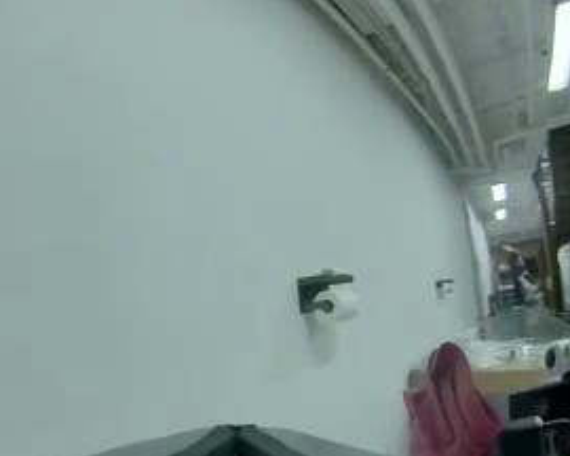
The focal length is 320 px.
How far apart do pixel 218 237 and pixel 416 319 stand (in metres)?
1.436

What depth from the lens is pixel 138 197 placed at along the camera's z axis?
55.5 centimetres

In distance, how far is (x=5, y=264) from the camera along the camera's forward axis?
1.130 feet

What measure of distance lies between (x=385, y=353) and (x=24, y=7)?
1563 mm

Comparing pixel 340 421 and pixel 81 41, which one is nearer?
pixel 81 41

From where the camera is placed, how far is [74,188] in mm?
460

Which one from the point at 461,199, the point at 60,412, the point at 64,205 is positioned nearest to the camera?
the point at 60,412

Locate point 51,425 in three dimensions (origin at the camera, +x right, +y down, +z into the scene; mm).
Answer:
(-327, 279, 327)

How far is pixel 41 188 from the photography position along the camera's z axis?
1.357 feet

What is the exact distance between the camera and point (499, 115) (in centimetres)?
334.0

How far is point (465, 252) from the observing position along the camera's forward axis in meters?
3.925

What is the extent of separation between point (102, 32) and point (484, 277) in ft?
18.211

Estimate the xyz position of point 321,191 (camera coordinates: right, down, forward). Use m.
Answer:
(0.129, -0.129, 1.128)

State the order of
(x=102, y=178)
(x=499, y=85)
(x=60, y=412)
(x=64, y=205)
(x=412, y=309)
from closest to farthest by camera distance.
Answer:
(x=60, y=412)
(x=64, y=205)
(x=102, y=178)
(x=412, y=309)
(x=499, y=85)

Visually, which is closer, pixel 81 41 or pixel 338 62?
pixel 81 41

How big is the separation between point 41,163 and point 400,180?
1937 millimetres

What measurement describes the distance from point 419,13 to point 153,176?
6.204 ft

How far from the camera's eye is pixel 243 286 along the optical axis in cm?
71.5

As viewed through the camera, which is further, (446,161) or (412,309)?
(446,161)

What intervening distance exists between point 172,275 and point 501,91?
3.742 meters

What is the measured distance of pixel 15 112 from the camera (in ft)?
1.320

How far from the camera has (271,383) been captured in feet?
2.313

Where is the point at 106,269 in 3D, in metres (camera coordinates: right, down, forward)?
(-0.292, 0.064, 0.471)
